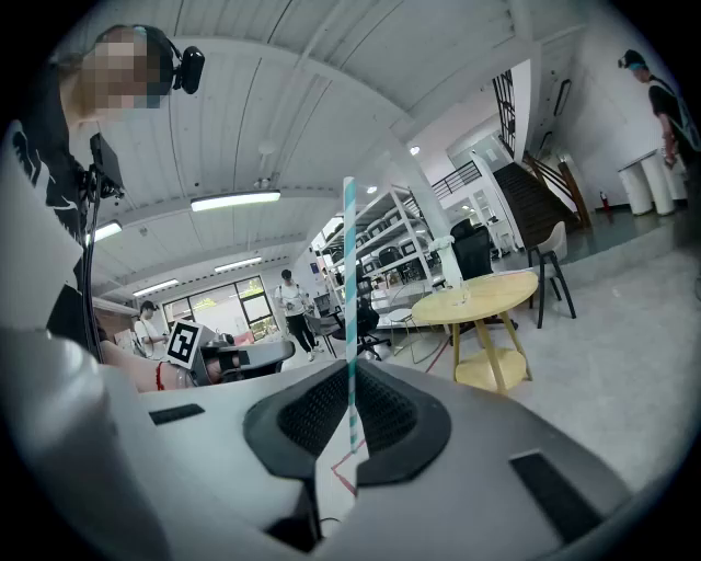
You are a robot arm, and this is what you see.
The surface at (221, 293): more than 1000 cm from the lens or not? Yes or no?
no

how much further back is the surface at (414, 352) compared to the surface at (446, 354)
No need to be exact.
32 cm

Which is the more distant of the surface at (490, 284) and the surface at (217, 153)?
the surface at (217, 153)

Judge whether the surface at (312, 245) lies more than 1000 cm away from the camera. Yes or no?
no

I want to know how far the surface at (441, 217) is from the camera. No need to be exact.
190 cm

